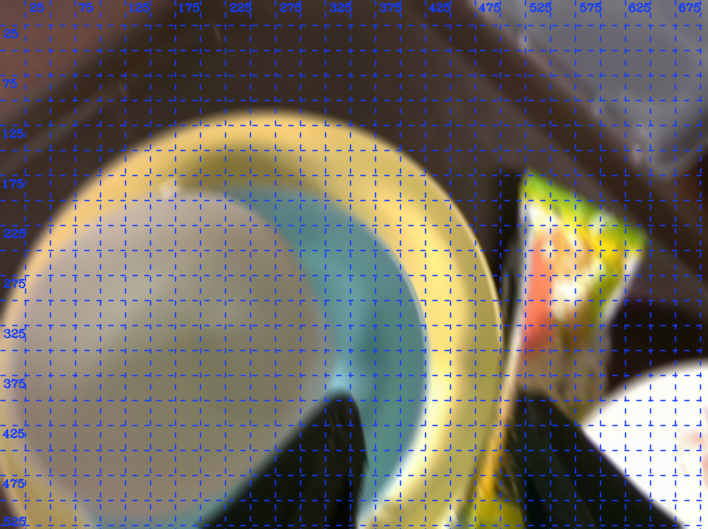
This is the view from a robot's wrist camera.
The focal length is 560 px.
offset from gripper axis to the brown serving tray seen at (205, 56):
left by 10.5cm / up by 3.0cm
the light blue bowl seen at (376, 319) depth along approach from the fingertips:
9.3cm
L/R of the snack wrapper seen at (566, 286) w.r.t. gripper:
right
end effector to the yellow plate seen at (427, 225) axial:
12.9cm
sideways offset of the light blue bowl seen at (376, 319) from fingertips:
left by 1.9cm
